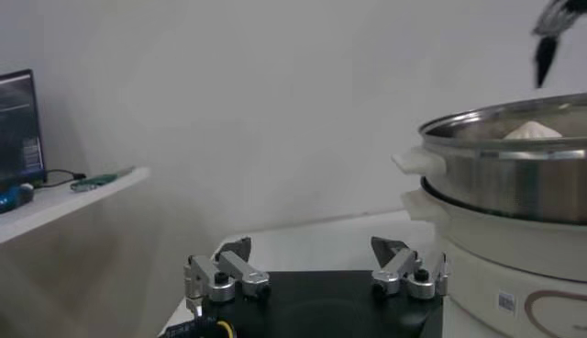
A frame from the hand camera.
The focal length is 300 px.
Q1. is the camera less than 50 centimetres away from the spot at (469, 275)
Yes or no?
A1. yes

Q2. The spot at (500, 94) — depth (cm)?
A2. about 62.4 centimetres

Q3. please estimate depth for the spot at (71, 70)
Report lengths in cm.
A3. about 71.3 centimetres

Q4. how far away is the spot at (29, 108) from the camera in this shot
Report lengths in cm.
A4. about 67.5 centimetres

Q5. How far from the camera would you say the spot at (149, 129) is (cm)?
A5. about 72.7 centimetres

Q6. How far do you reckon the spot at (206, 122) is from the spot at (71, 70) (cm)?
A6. about 35.0 centimetres

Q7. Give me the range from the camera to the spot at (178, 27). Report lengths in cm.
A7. about 66.4 centimetres

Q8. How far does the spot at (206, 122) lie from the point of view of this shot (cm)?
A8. about 70.8 centimetres

